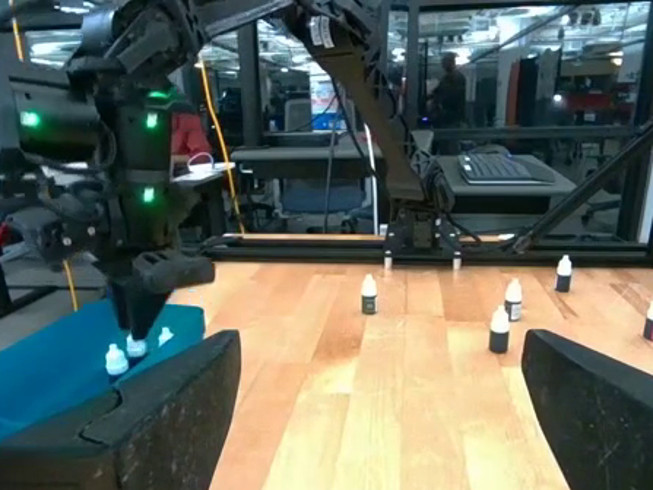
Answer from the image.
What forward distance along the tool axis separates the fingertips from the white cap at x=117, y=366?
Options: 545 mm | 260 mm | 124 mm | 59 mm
260 mm

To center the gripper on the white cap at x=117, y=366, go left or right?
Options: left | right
left

